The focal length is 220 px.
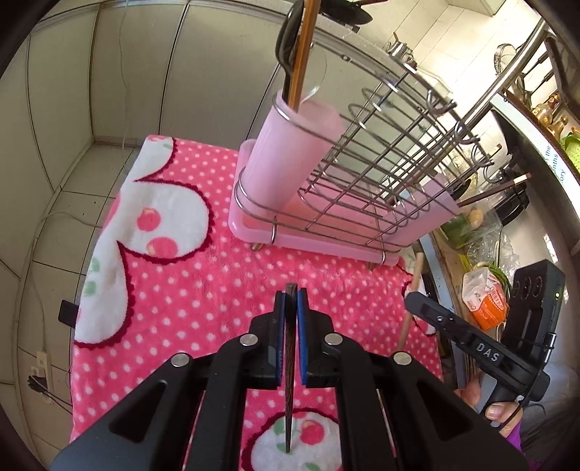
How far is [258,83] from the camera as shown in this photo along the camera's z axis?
26.52 inches

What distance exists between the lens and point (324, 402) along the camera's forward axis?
0.640 feet

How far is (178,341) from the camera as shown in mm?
172

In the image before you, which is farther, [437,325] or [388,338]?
[388,338]

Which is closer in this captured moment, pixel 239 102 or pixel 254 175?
pixel 254 175

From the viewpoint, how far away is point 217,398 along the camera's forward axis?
49mm

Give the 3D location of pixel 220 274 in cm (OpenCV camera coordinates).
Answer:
(-7.3, 3.7, 22.3)

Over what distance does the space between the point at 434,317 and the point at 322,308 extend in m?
0.14

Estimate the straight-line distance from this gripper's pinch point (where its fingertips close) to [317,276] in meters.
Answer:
0.15

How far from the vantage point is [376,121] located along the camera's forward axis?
0.85 metres

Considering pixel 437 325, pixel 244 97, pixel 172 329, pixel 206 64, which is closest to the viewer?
pixel 437 325

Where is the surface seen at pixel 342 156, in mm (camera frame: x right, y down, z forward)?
(249, -400, 1015)

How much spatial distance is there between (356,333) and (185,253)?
0.743 feet

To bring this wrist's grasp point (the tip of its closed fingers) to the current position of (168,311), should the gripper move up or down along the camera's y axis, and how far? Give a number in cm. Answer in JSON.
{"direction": "down", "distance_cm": 3.4}

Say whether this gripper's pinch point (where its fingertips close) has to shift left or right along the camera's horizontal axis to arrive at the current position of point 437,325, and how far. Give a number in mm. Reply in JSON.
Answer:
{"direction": "right", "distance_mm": 127}

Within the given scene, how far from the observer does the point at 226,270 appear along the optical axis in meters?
0.23

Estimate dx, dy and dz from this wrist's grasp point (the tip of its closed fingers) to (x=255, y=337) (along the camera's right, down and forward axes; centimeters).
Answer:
(-1.3, 0.3, -5.1)

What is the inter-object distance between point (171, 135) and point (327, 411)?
3.430ft

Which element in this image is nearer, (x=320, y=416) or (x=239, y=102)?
(x=320, y=416)

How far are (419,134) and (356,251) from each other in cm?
99.4

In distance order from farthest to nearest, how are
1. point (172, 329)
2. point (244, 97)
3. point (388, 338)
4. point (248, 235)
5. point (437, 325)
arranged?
point (244, 97), point (388, 338), point (248, 235), point (172, 329), point (437, 325)

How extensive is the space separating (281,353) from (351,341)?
0.03m

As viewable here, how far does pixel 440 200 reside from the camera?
22.3cm

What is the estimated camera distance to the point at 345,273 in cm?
30.8

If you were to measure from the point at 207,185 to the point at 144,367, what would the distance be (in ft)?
0.76

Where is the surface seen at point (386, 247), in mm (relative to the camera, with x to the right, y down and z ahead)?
(144, 12, 313)

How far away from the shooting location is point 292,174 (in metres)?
0.19
